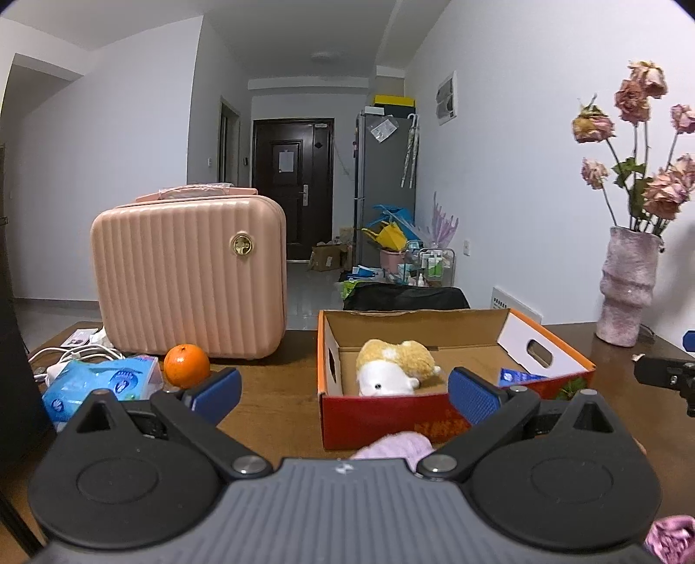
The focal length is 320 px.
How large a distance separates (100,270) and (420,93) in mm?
3030

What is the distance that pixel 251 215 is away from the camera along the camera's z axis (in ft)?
1.286

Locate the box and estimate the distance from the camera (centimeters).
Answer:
(455,330), 51.3 centimeters

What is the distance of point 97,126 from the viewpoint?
2040 mm

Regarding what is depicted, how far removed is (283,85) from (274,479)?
4.785 meters

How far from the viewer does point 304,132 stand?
4.290m

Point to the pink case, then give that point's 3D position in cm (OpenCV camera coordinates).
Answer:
(189, 278), at (-21.2, -1.6, 40.5)

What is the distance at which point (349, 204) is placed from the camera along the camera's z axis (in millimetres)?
4652

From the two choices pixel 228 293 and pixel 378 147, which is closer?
pixel 228 293

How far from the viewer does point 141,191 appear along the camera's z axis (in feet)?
7.483

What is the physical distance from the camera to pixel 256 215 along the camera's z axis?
39.3 cm

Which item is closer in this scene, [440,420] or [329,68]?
[440,420]

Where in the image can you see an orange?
(187, 365)

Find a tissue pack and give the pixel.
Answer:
[100,384]

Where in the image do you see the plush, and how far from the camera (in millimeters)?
(397,367), 367 millimeters

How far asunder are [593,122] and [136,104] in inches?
122.21

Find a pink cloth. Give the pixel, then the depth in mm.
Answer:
(392, 449), 233 mm

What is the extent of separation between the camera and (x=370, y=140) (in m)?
2.753

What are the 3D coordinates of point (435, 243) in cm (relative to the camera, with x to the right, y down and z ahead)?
(67.8, -35.5, 239.7)

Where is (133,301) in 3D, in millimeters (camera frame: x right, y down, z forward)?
(-312, 17, 405)

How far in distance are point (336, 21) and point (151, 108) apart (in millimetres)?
1855

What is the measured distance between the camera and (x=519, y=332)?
475 millimetres

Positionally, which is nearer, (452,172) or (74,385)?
(74,385)
